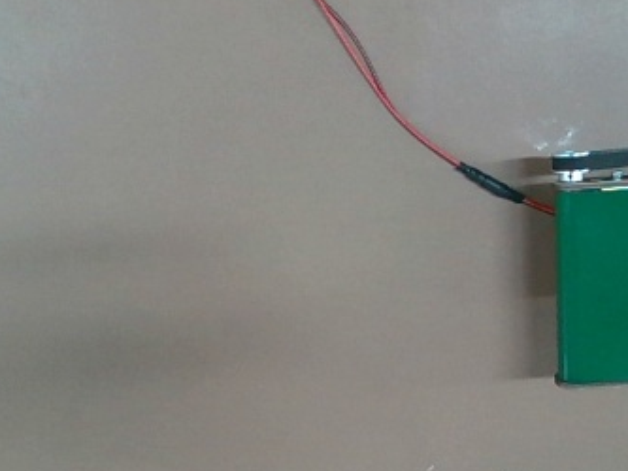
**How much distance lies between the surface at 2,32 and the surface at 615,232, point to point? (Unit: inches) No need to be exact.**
20 inches

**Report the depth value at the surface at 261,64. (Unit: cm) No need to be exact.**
58 centimetres

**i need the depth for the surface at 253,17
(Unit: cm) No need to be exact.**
58 centimetres

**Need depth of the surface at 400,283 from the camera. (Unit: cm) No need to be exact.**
61 centimetres

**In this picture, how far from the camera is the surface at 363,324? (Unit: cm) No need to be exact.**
62 centimetres

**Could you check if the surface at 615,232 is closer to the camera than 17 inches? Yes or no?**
no

